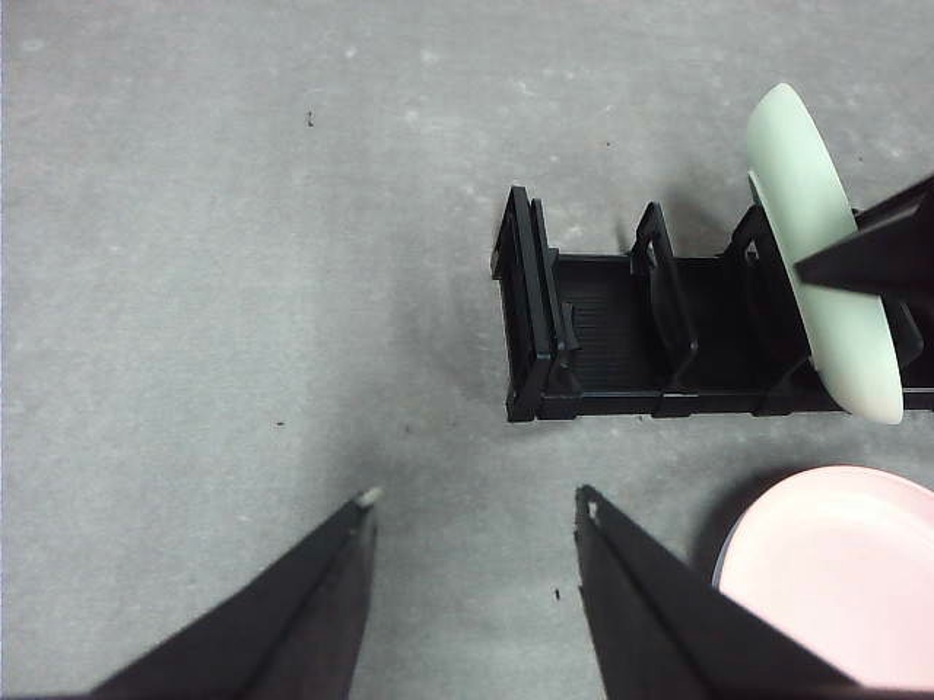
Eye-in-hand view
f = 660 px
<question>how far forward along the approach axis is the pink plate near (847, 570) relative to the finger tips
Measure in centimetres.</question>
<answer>I'd say 20.9 cm.</answer>
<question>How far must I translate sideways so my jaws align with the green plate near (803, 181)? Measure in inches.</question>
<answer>Approximately 5.8 in to the right.</answer>
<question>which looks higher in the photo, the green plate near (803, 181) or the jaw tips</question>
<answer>The green plate near (803, 181) is higher in the photo.</answer>
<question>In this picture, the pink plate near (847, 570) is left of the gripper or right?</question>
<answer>Right, I think.</answer>
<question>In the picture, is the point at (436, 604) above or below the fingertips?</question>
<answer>The point at (436, 604) appears below the fingertips in the picture.</answer>
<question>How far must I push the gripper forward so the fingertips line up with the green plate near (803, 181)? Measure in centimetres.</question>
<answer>I'd say 20.6 cm.</answer>
